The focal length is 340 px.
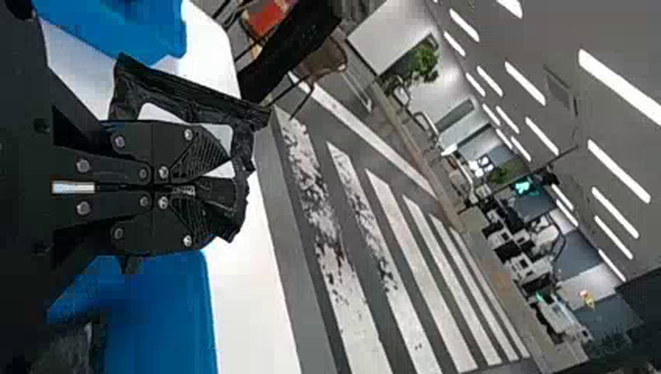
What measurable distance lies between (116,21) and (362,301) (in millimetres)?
2070

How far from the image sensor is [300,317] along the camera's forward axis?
163.8 centimetres

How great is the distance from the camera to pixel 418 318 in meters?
2.73

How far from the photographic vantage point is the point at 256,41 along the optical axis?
2.83m

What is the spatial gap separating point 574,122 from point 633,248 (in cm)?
284.7

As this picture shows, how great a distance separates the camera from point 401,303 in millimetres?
2656

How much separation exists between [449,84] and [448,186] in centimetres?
241.4

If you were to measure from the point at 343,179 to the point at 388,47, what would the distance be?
5.54m

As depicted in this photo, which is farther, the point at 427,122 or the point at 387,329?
the point at 427,122

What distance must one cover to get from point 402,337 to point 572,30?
3.83 metres

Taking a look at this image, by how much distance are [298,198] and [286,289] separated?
30.69 inches

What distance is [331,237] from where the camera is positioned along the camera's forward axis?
2373 millimetres

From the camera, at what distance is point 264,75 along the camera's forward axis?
2.09 metres

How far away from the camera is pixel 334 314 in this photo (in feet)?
6.16

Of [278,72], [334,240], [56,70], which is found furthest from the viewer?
[334,240]

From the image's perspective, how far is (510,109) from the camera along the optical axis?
708.0cm

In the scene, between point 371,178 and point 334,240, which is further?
point 371,178

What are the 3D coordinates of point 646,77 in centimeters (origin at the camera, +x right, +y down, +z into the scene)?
(293.8, -102.6, 317.5)

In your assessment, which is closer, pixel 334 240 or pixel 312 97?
pixel 334 240

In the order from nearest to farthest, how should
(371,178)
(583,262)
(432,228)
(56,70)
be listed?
(56,70) < (371,178) < (432,228) < (583,262)

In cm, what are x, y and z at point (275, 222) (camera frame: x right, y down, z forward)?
(-34.6, 21.1, 195.5)

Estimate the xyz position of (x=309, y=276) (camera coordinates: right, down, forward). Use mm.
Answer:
(-144, 513, 1904)

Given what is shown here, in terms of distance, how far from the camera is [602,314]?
6769 mm
